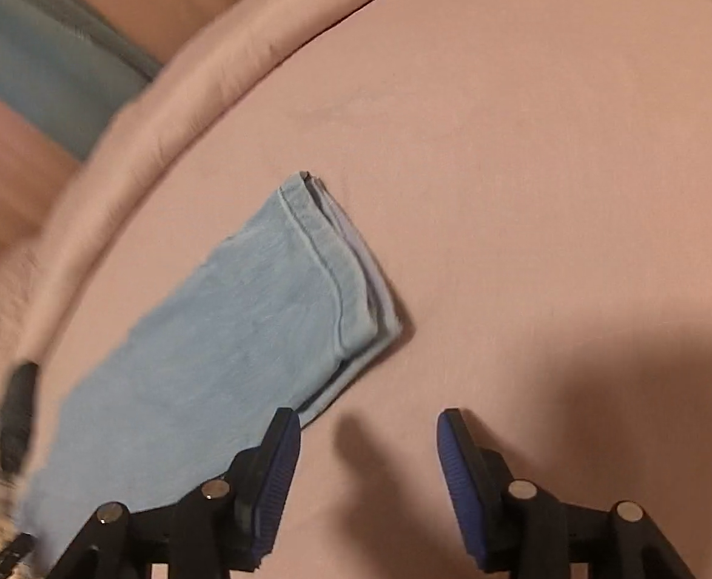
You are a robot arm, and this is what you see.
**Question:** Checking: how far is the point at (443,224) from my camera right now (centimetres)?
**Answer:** Looking through the camera, the point at (443,224) is about 20.3 centimetres away.

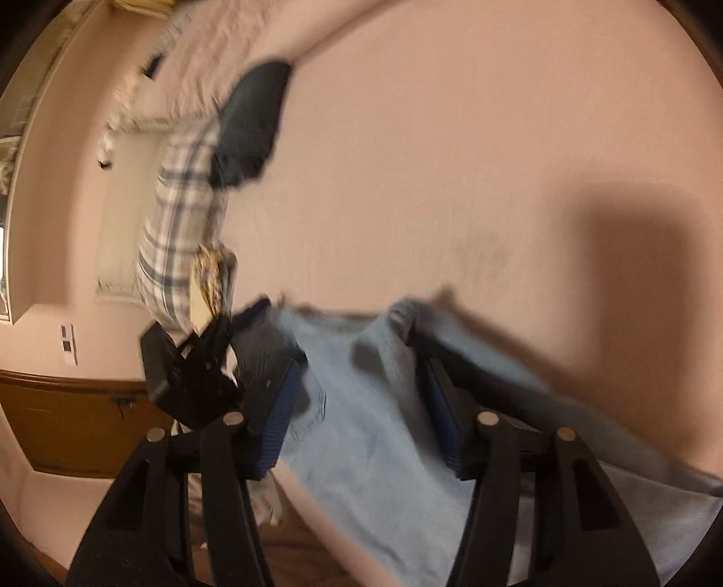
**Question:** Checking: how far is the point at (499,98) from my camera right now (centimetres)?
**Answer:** Looking through the camera, the point at (499,98) is about 12.5 centimetres away.

